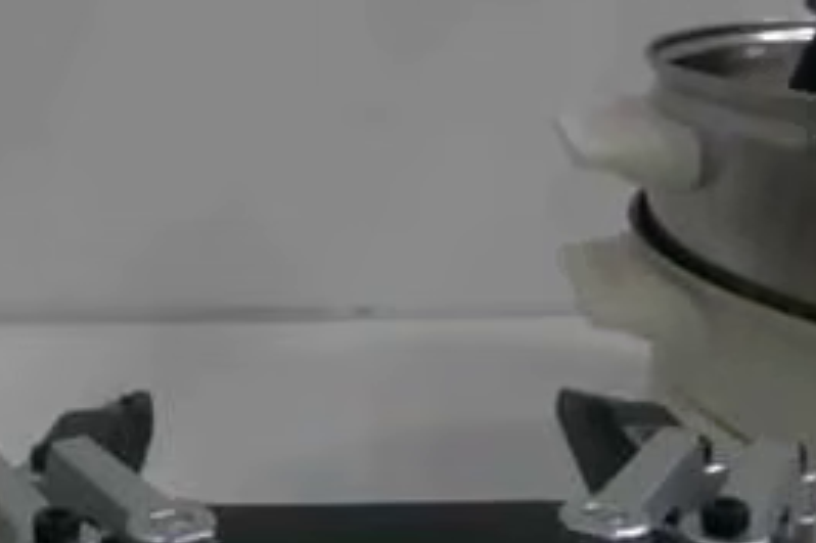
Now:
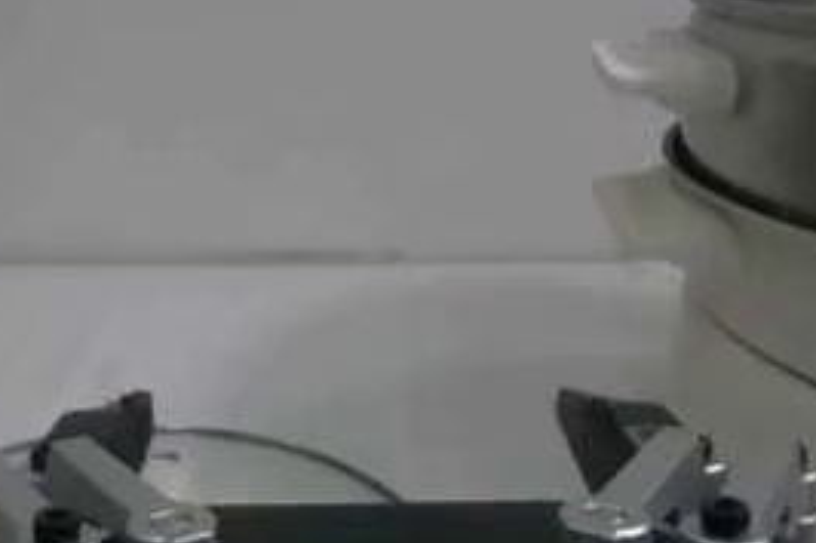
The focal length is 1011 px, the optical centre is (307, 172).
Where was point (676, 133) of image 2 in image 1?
[641, 202]
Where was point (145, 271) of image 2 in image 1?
[112, 329]
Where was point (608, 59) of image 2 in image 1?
[573, 133]
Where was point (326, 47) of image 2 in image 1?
[295, 104]
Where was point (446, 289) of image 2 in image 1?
[416, 347]
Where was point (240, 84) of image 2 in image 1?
[208, 141]
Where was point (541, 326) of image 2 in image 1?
[511, 386]
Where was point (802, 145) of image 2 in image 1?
[765, 223]
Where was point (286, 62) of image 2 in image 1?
[255, 119]
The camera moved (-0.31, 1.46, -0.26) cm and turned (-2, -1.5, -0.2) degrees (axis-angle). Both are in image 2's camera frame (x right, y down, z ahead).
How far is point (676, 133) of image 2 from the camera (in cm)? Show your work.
Match in image 1: (641, 202)
Lens distortion: small
With the camera's turn undone = (641, 202) rotated by (2, 1.5, 0.2) degrees = (670, 168)
Shift in y = 168 − 133 = 35 px
Pixels from centre = 168 − 172 = -4 px
Depth = (focal length × move down − pixels from centre × move ahead) ÷ shift = (1011 × 1.46 − (-4) × (-0.26)) ÷ 35 = (1476.06 − 1.04) ÷ 35 = 1475.02 ÷ 35 = 42.1 cm
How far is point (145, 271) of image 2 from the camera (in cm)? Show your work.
Match in image 1: (112, 329)
Lens distortion: small
With the camera's turn undone = (112, 329) rotated by (2, 1.5, 0.2) degrees = (140, 292)
Shift in y = 292 − 271 = 21 px
Pixels from centre = 292 − 172 = 120 px
Depth = (focal length × move down − pixels from centre × move ahead) ÷ shift = (1011 × 1.46 − 120 × (-0.26)) ÷ 21 = (1476.06 − (-31.2)) ÷ 21 = 1507.26 ÷ 21 = 71.8 cm
